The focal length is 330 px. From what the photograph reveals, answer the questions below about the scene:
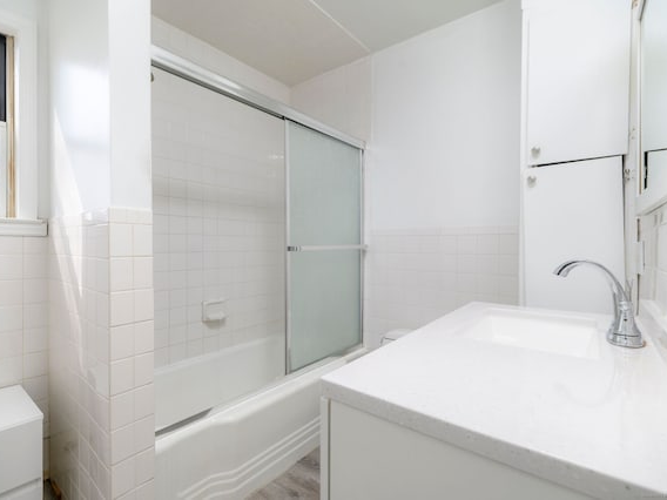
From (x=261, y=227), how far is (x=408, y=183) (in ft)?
3.67

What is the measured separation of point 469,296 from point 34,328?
7.25 ft

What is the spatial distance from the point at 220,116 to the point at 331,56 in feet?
3.06

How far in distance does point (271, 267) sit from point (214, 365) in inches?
32.1

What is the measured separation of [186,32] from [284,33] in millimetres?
618

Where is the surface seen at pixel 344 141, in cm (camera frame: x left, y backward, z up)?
(-7, -229, 75)

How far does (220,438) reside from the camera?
129 centimetres

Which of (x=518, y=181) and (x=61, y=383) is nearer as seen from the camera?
(x=61, y=383)

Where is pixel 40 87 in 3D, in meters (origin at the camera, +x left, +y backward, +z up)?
(1.27, -1.40, 0.71)

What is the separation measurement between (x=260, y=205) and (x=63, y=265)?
139cm

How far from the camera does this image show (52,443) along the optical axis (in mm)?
1354

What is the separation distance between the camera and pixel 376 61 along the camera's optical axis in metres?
2.42

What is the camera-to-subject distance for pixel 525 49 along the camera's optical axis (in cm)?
152

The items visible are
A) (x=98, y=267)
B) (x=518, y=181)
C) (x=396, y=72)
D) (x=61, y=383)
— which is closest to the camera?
(x=98, y=267)

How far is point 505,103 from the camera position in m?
1.96

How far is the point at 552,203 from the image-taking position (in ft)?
4.83

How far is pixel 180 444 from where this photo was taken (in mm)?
1158

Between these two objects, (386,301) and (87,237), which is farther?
(386,301)

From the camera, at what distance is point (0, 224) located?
1.27 metres

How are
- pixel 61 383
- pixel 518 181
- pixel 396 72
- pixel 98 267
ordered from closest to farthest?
pixel 98 267, pixel 61 383, pixel 518 181, pixel 396 72

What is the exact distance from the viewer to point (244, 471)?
53.9 inches

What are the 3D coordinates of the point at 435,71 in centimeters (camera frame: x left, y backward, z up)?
(-66, -219, 116)

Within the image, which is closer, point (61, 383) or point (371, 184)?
point (61, 383)
